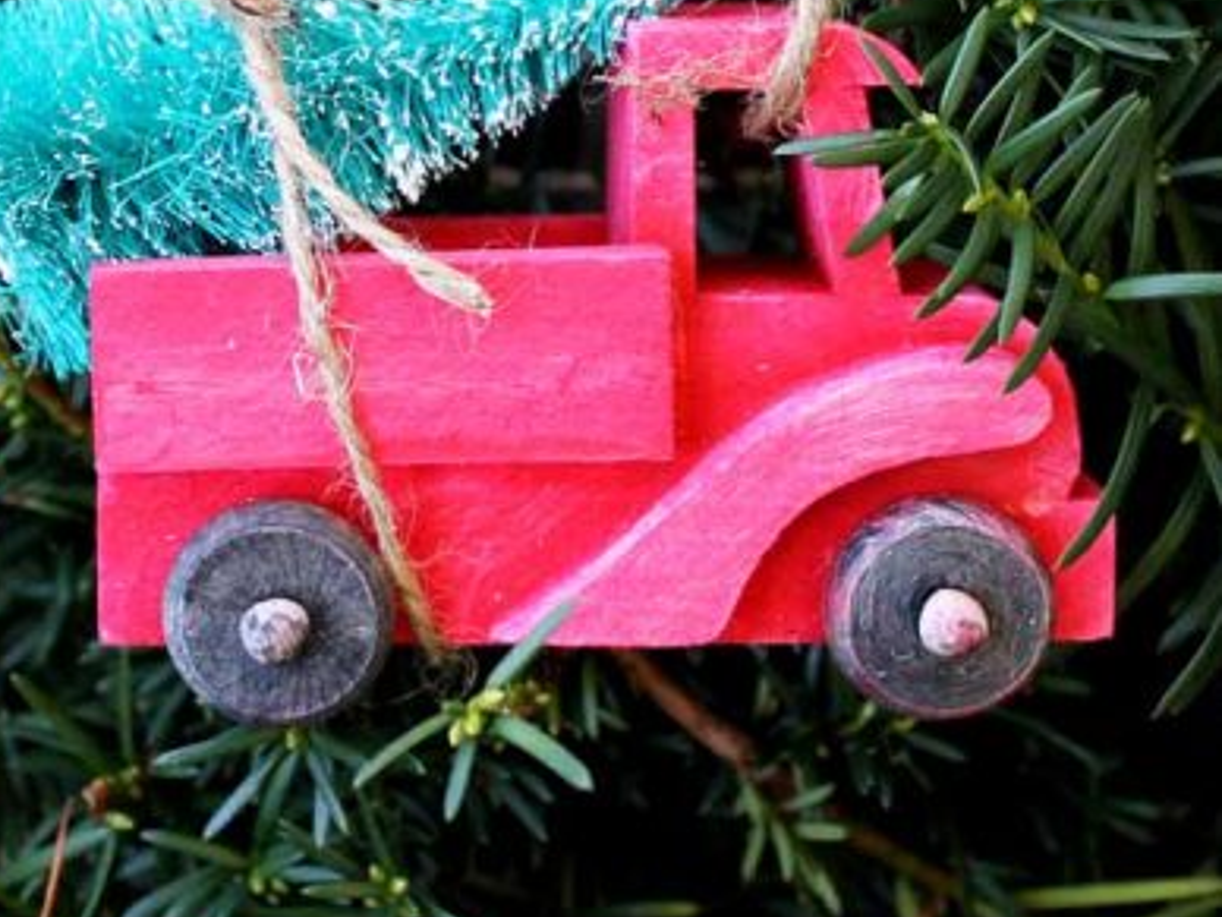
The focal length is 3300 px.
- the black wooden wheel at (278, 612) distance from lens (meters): 0.292
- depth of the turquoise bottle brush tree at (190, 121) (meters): 0.300
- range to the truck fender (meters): 0.295
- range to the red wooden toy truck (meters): 0.295
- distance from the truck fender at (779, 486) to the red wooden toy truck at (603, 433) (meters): 0.016
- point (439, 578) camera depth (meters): 0.301
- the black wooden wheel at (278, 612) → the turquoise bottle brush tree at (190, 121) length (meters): 0.045
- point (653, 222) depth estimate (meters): 0.298
